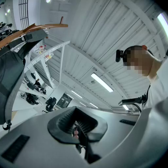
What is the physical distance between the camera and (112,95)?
2.971m

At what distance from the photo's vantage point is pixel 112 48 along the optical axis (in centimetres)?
117.9

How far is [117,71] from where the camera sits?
1666 mm

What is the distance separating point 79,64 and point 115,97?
2.948 m

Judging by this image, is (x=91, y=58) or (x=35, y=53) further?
(x=91, y=58)

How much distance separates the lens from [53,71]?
5.085 feet

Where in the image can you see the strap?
[31,35]

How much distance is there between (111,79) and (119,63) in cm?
63.2

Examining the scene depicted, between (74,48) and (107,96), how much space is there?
3369 mm

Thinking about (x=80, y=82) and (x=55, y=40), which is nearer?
(x=55, y=40)

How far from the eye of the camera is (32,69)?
7.916ft

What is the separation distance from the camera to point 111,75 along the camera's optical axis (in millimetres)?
1877

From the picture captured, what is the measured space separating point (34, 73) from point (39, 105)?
316.7cm

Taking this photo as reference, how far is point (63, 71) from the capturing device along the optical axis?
3040 millimetres

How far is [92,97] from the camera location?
14.353 feet

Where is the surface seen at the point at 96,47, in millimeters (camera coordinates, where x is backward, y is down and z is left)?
(-1324, -1133, -415)

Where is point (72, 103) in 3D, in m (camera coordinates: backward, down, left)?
(-5.950, 2.566, 1.482)

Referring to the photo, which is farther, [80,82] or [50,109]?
[80,82]
